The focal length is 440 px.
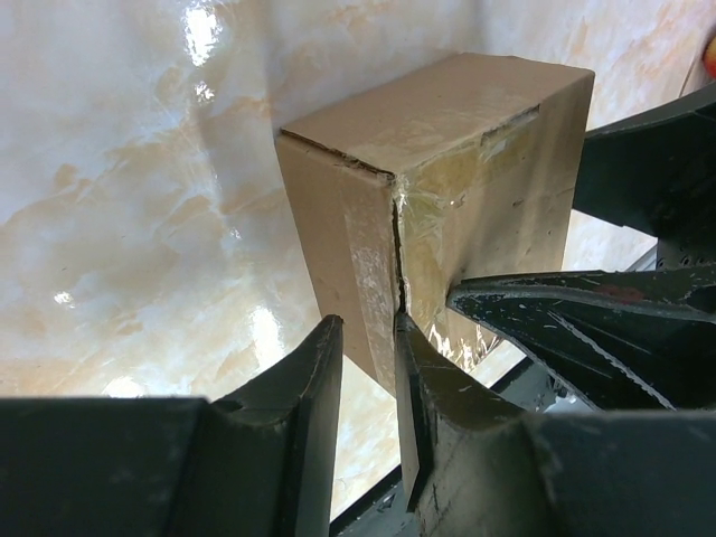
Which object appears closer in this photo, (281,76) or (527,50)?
(281,76)

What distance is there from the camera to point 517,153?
0.487ft

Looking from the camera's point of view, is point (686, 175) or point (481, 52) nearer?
point (686, 175)

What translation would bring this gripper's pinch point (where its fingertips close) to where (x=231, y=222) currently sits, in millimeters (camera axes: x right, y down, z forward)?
(-48, -36, 7)

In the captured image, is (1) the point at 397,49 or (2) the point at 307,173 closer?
(2) the point at 307,173

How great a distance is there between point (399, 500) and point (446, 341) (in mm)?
241

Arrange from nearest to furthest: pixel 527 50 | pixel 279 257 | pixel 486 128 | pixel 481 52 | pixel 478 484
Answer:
pixel 478 484 → pixel 486 128 → pixel 279 257 → pixel 481 52 → pixel 527 50

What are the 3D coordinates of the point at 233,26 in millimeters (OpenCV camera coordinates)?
(-39, -73, 130)

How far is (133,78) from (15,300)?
0.070m

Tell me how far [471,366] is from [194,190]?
0.452 feet

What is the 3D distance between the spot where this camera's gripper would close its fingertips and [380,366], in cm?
3.4

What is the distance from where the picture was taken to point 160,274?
0.147 metres

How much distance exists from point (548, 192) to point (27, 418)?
18.0cm

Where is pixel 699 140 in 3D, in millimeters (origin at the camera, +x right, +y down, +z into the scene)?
(128, -49, 165)

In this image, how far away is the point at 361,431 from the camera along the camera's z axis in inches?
10.88

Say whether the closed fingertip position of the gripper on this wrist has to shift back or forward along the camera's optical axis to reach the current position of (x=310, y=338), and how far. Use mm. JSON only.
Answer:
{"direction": "back", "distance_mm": 30}

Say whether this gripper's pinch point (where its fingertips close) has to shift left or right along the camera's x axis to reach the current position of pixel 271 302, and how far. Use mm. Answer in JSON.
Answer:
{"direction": "left", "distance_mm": 40}

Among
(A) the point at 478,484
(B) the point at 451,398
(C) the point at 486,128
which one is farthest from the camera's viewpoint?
(C) the point at 486,128

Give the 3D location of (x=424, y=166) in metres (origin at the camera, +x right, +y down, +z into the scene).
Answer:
(0.017, -0.028, 0.121)

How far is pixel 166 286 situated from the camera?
15.0cm

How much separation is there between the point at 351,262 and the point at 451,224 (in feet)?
0.119

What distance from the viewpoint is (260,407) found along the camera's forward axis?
0.074 meters

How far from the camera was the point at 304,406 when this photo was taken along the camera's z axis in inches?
2.93

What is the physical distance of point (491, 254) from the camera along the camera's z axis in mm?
170

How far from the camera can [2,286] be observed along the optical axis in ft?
0.387

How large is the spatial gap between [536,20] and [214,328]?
21.7cm

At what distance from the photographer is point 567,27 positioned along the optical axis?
244mm
